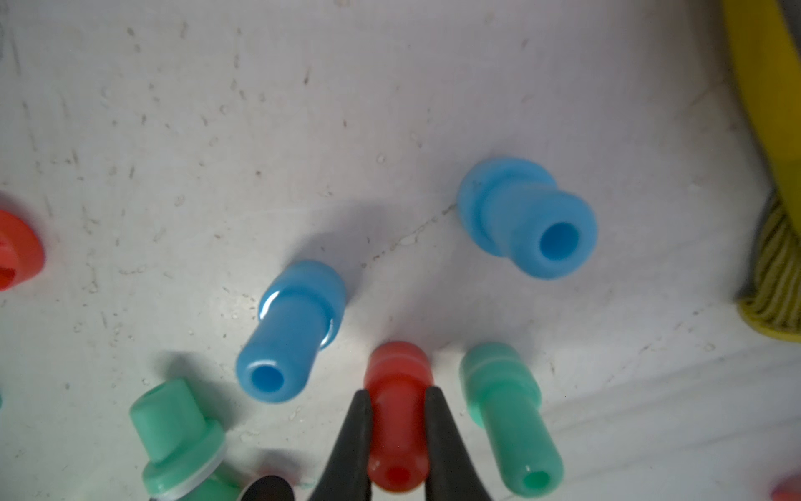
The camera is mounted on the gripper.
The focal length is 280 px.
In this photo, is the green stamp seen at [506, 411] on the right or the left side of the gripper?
Right
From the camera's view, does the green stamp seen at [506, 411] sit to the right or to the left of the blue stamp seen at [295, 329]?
Right
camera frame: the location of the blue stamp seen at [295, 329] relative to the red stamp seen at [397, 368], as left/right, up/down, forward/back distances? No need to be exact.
3 cm to the left / 2 cm up / 2 cm back
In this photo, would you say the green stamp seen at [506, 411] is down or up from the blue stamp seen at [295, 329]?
Down
